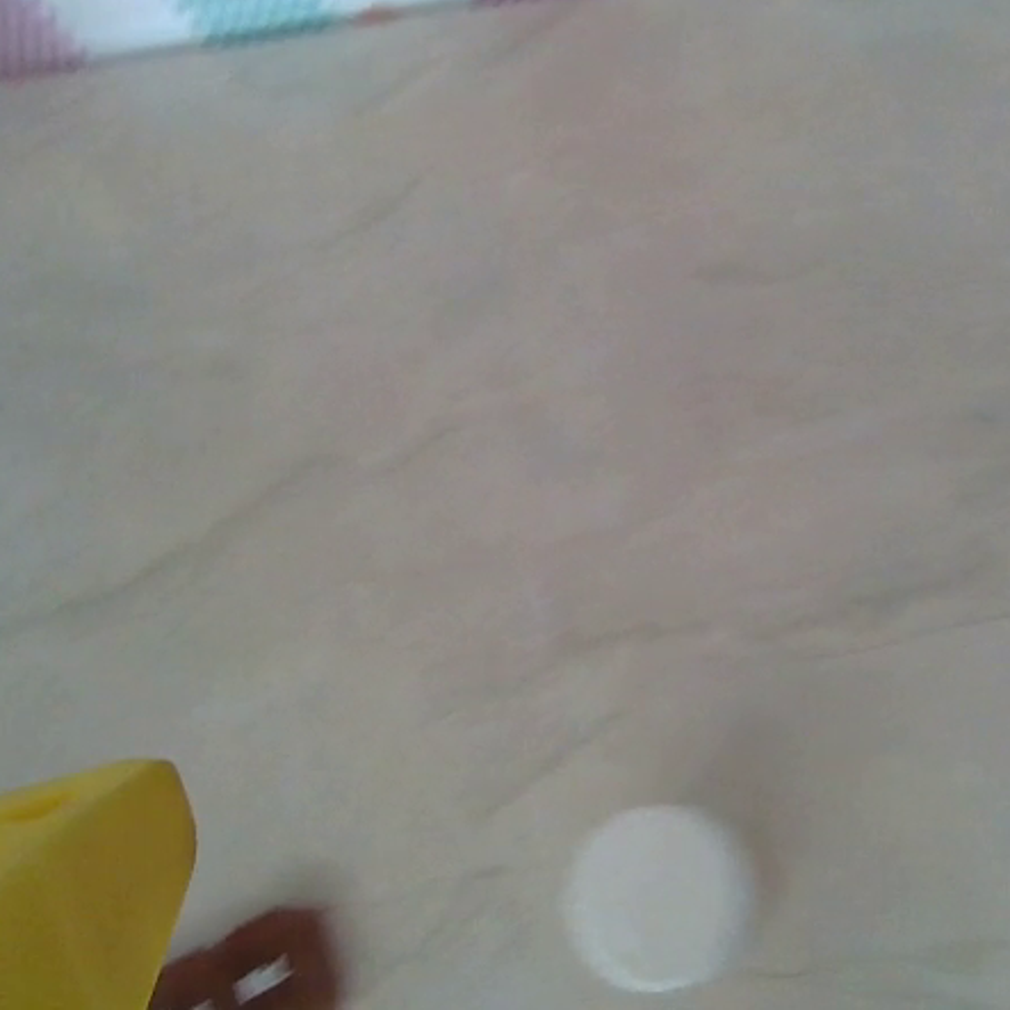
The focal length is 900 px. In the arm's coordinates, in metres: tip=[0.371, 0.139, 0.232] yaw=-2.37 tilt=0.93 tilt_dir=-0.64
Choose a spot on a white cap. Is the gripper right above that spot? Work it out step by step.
White cap: at (660, 890)
Going straight down, the gripper lands at: (776, 866)
Offset right in the image ≈ -0.023 m
Offset up in the image ≈ -0.007 m
Image right, in the arm's axes = (cos(yaw), sin(yaw)) = (cos(-2.37), sin(-2.37)) = (-0.717, -0.697)
Image up, in the arm's axes = (-sin(yaw), cos(yaw)) = (0.697, -0.717)
Move = offset right * image right + offset up * image up = -0.023 * (-0.717, -0.697) + (-0.007) * (0.697, -0.717) = (0.012, 0.021) m
Goal = tip + move = (0.371, 0.139) + (0.012, 0.021) = (0.383, 0.160) m
Length of the move = sqrt(0.012^2 + 0.021^2) = 0.024 m
Lined up (within 0.02 m)? 0.024 >= 0.02, so no
